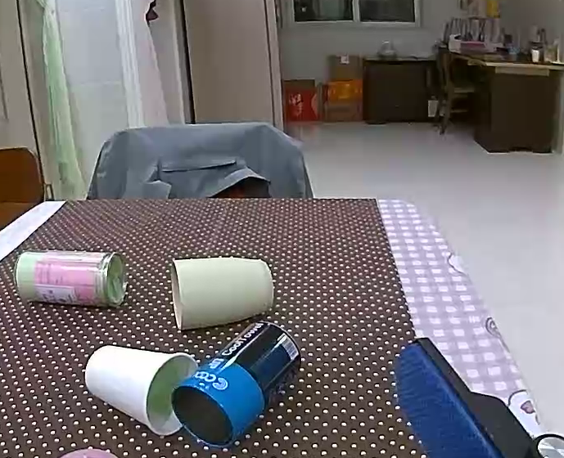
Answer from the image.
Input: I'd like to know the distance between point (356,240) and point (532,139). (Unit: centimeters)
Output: 363.3 centimeters
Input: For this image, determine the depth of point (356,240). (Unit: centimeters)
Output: 76.0 centimeters
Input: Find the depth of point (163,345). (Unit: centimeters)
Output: 52.2 centimeters
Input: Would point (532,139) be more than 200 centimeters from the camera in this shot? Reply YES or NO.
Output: YES
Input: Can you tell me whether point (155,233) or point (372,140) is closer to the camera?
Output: point (155,233)
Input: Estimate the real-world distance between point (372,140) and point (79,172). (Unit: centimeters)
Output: 249.5 centimeters
